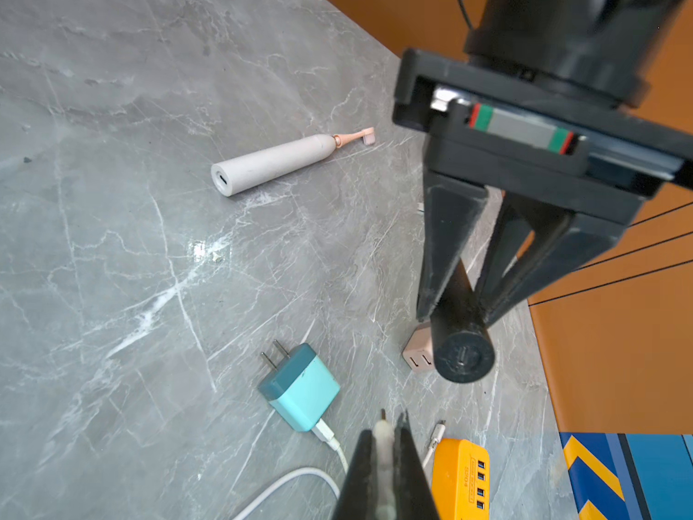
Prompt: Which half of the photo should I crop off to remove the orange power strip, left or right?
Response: right

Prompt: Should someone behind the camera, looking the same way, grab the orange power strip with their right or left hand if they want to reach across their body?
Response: left

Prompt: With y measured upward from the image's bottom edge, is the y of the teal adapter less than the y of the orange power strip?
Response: no

